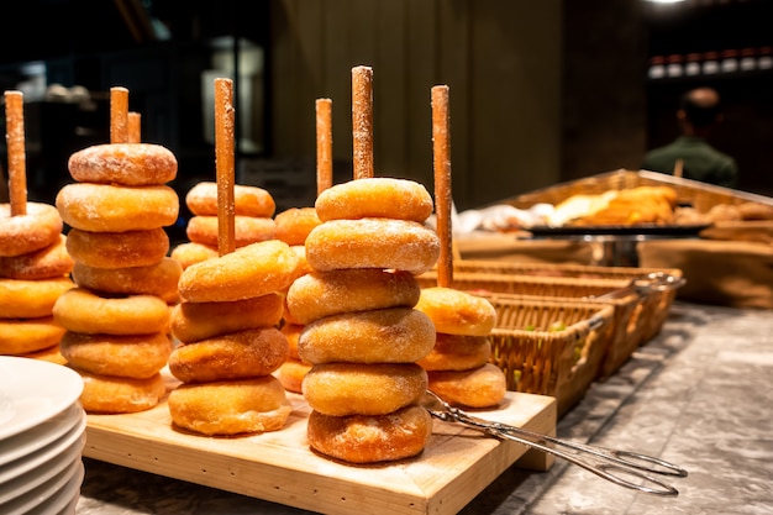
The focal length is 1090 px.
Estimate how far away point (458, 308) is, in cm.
80.2
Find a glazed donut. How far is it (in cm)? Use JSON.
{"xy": [368, 337], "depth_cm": 71.3}
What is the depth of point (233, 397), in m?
0.766
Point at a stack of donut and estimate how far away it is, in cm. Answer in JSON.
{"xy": [366, 320], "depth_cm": 71.8}
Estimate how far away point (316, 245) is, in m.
0.721
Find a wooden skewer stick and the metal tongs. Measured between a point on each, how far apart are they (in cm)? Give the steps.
Wooden skewer stick: at (442, 182), depth ~ 83.8 cm
Metal tongs: at (574, 452), depth ~ 83.0 cm
Gap across the image ~ 22.9 cm
Depth gap = 83.8 - 83.0 = 0.8 cm
Distance = sqrt(gap across the image**2 + depth gap**2) = sqrt(22.9**2 + 0.8**2) = 22.9 cm
